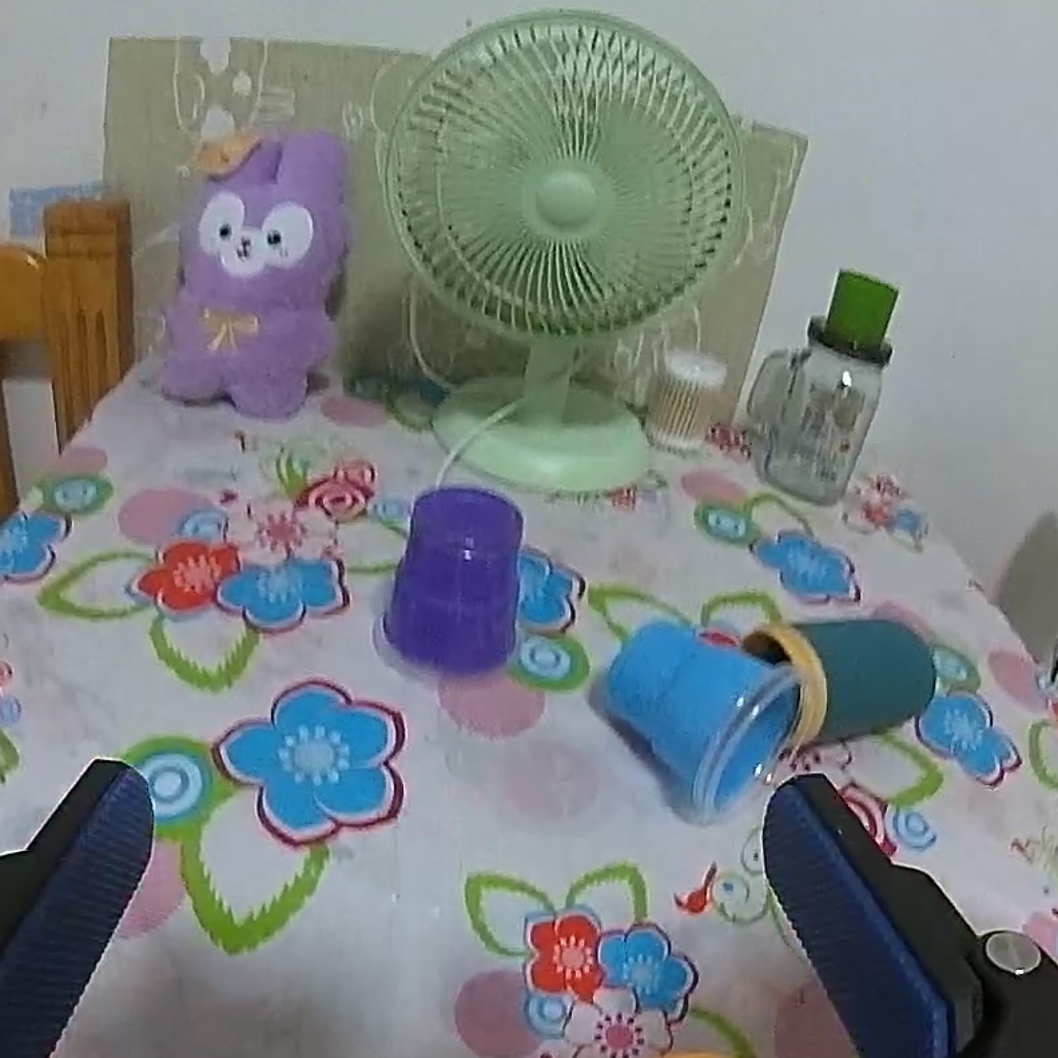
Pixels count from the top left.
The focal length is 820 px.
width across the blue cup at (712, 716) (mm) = 63
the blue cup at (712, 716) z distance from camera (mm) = 326
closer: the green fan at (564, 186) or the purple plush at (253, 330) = green fan
